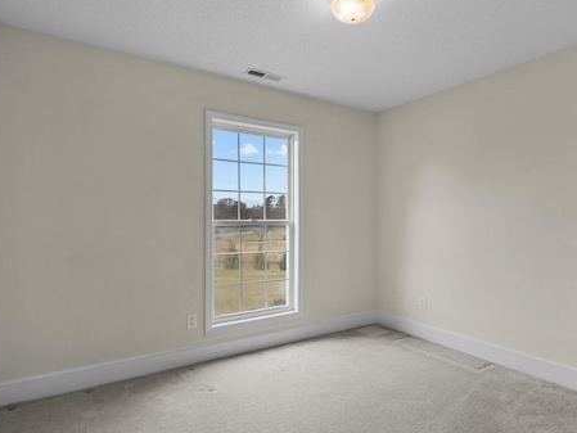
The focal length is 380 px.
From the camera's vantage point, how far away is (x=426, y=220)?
400 cm

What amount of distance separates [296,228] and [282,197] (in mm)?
368

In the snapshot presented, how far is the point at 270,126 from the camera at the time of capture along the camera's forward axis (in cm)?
391

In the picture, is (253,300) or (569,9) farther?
(253,300)

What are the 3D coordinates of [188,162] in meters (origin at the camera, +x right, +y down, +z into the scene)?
(-0.88, -0.48, 3.50)

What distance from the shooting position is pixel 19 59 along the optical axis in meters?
2.89

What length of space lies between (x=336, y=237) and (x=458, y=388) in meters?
2.05

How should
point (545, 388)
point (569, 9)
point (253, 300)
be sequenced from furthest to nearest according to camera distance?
1. point (253, 300)
2. point (545, 388)
3. point (569, 9)

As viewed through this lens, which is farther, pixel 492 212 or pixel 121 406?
pixel 492 212

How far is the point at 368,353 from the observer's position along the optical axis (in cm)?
359

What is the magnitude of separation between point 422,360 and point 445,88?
269 cm

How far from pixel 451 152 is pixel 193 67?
2605mm

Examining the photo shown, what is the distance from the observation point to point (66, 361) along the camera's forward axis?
3.02m

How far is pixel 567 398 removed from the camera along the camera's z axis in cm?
253

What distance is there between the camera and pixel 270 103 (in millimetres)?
3921

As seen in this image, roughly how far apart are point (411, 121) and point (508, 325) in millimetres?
2343

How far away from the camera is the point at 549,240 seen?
2867mm

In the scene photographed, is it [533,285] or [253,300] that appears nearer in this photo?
[533,285]

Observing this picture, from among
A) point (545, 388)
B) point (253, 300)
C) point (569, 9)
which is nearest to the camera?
point (569, 9)

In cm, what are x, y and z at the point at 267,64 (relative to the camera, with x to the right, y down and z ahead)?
(-17, -132, 334)

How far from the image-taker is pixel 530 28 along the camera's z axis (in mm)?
2495

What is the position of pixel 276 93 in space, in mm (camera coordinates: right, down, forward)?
(-104, -1280, 3956)

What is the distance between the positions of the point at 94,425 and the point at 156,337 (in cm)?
88
